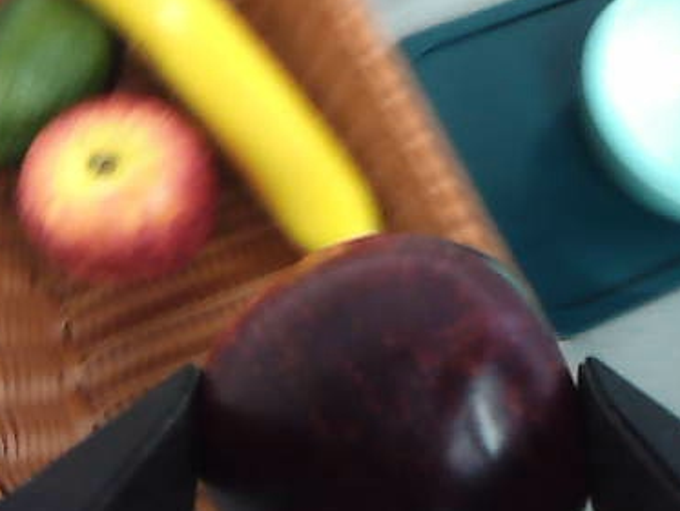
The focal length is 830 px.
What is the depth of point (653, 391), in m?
0.352
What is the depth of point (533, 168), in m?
0.384
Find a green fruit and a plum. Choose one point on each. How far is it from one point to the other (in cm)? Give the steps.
Green fruit: pixel (26, 72), depth ≈ 31.6 cm
Plum: pixel (398, 429), depth ≈ 10.0 cm
Difference across the image ≈ 15.8 cm
Depth difference = 31.6 - 10.0 = 21.6 cm
Distance = √(difference across the image² + depth difference²) = √(15.8² + 21.6²) = 26.8 cm
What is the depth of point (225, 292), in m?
0.341
